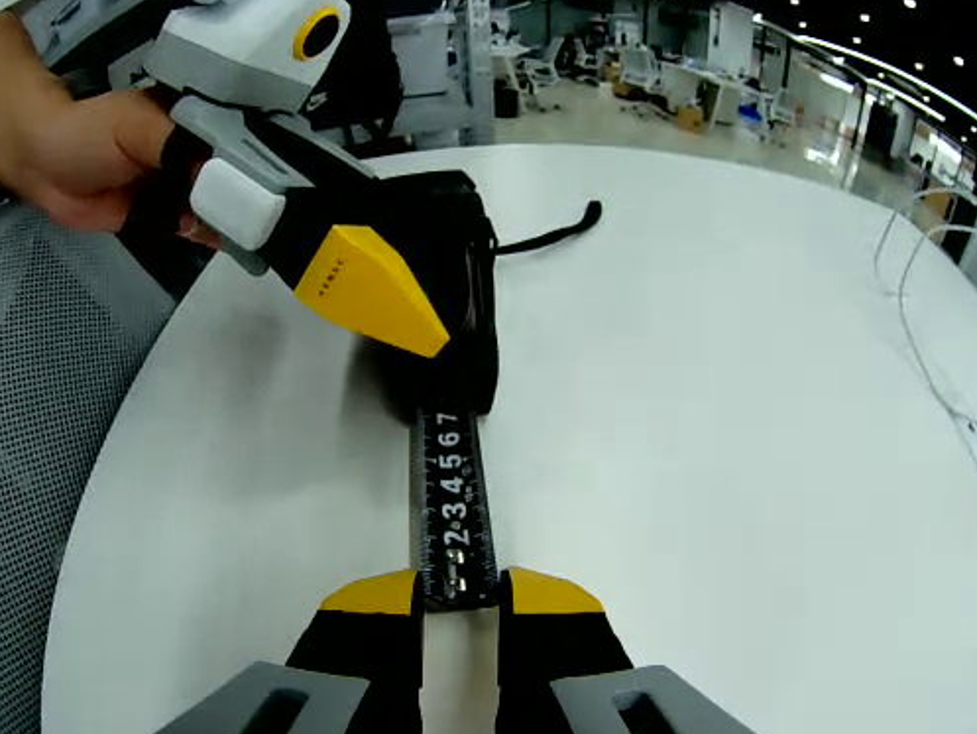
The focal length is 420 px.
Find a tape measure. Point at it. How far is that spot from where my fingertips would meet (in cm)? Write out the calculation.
Where the fingertips would meet: at (476, 551), depth ≈ 12.5 cm
Tape measure: at (447, 483), depth ≈ 13.2 cm
Forward = object depth − fingertip depth = 13.2 − 12.5 = 0.7 cm
Right of the fingertips ≈ -1.0 cm
Down from the fingertips ≈ -2.2 cm
Straight-line distance = √(forward² + right² + down²) = √(0.7² + (-1.0)² + (-2.2)²) = 2.5 cm
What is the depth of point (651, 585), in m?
0.121
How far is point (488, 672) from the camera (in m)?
0.107
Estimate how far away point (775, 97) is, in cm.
276.3
